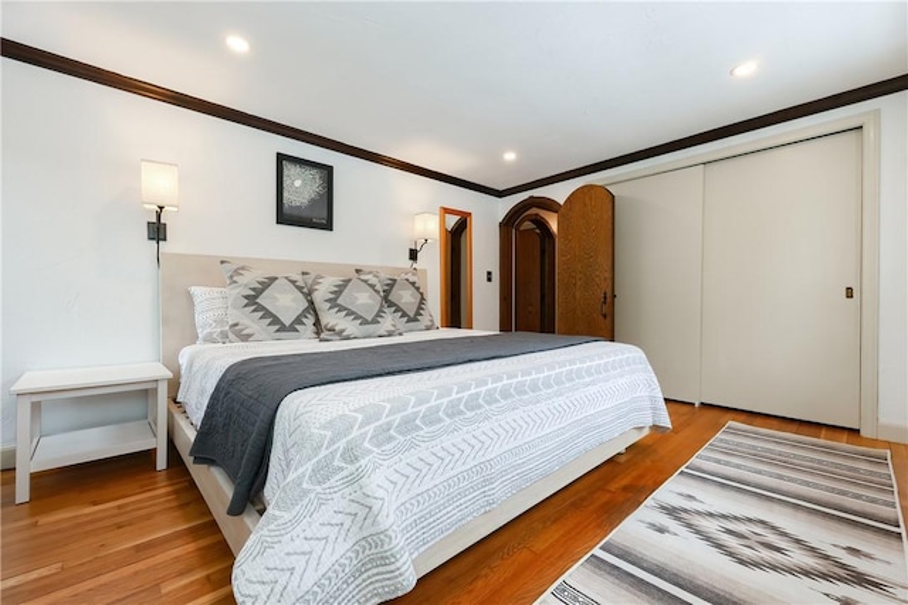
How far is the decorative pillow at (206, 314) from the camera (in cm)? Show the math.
Edges: (208, 286), (208, 343)
True size ~ 36.2 cm
Size in pixels = 343 - 286 = 57 px
Focal length ~ 380 px
Depth = focal length * true size / size in pixels = 380 * 36.2 / 57 = 241.3 cm
